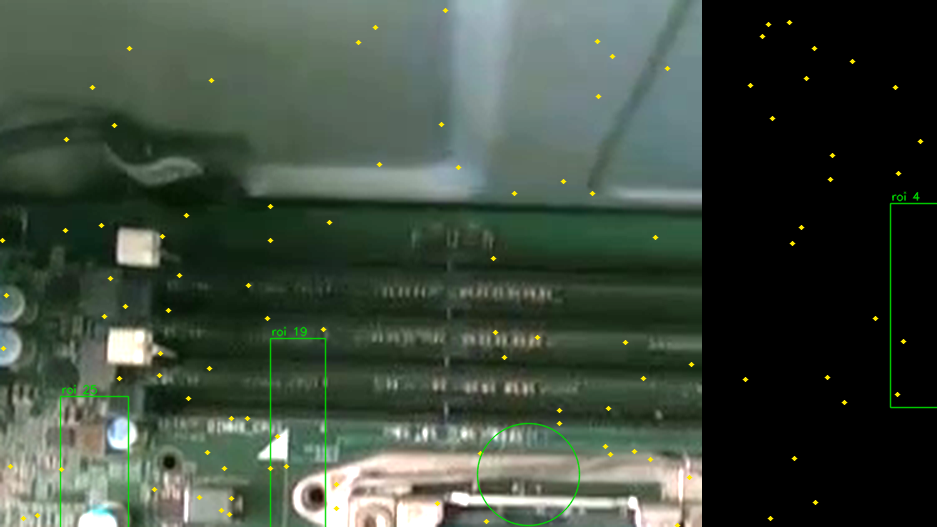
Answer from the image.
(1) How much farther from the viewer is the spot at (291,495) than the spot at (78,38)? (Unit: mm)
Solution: 56 mm
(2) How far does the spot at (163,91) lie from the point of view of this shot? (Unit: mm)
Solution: 173 mm
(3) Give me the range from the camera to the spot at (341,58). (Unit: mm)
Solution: 155 mm
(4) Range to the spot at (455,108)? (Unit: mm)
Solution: 168 mm
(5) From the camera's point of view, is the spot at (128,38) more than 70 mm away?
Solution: yes
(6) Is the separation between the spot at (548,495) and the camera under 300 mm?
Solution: yes
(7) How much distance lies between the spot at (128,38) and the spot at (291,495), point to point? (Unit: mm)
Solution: 102 mm
